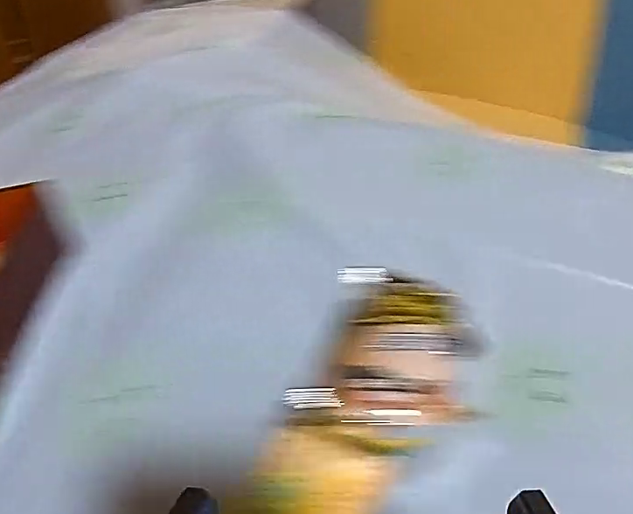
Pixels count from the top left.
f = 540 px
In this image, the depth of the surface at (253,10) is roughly 799 mm.
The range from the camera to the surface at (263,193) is 378 mm.
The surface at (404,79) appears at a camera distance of 921 mm.
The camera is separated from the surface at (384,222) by 346 mm.
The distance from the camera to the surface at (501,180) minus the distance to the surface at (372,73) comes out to -409 mm.
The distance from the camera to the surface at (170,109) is 496 mm.
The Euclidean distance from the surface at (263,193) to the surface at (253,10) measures 555 mm.
